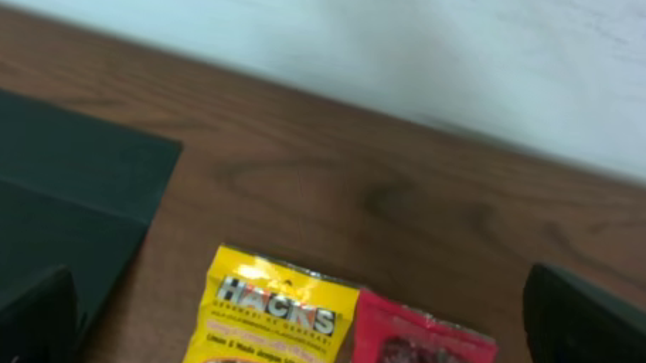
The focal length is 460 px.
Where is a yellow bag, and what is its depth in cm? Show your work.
Location: (276, 312)
Endpoints: (199, 317), (335, 358)
Size in pixels = √((335 - 199)² + (358 - 317)²) = 142 px
Physical size ≈ 10.0 cm
Depth = focal length × physical size / size in pixels = 460 × 10.0 / 142 = 32.4 cm
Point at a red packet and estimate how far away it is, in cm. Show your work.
Location: (418, 353)
Endpoints: (354, 339), (495, 355)
Size in pixels = √((495 - 354)² + (355 - 339)²) = 142 px
Physical size ≈ 10.7 cm
Depth = focal length × physical size / size in pixels = 460 × 10.7 / 142 = 34.7 cm
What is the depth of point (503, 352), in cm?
35.9
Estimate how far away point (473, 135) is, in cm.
47.9
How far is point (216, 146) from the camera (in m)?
0.414
